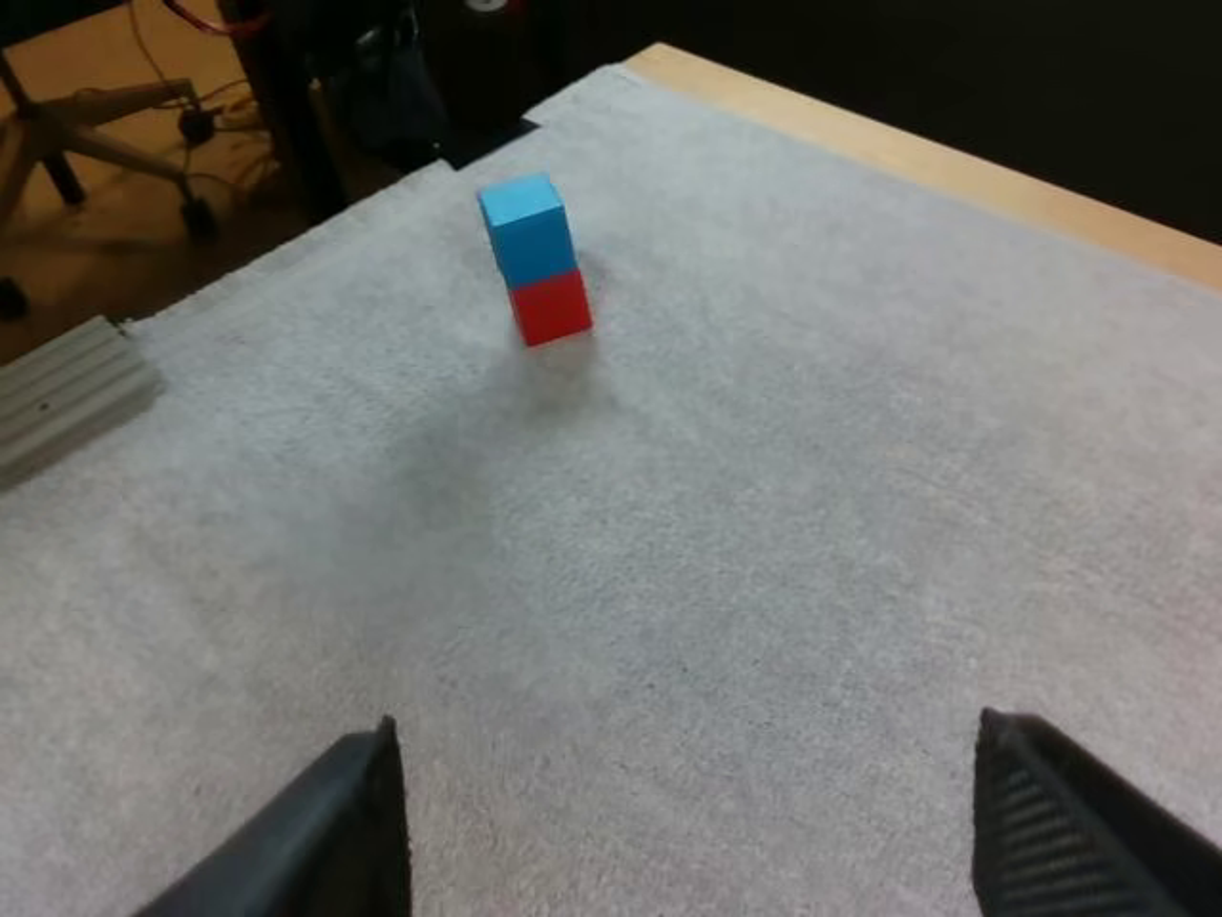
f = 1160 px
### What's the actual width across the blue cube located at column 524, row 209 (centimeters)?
around 4.0 cm

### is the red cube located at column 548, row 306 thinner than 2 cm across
no

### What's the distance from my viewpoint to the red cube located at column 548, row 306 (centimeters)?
around 62.8 cm

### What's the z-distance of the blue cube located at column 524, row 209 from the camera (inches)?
around 23.3 in

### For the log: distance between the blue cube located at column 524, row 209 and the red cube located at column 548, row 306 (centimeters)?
around 5.8 cm

